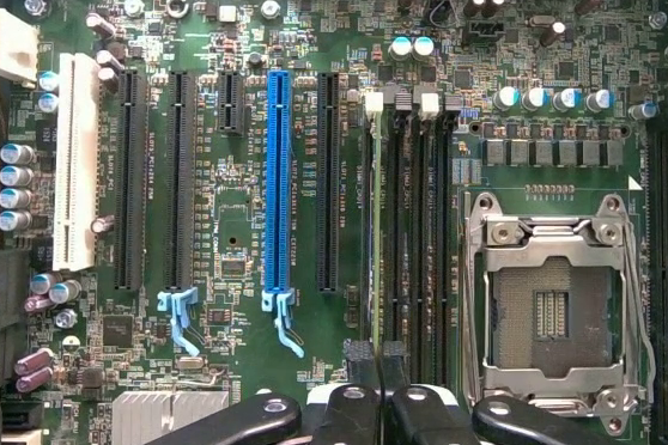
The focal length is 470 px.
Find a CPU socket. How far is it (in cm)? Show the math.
Pixel: (557, 342)
Edge pixels: (462, 314), (641, 314)
Size in the image = 641 - 462 = 179 px
Physical size: about 7.9 cm
Distance = focal length * physical size / size in the image = 470 * 7.9 / 179 = 20.7 cm
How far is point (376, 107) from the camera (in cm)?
18.5
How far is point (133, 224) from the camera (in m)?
0.191
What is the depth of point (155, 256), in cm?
19.8
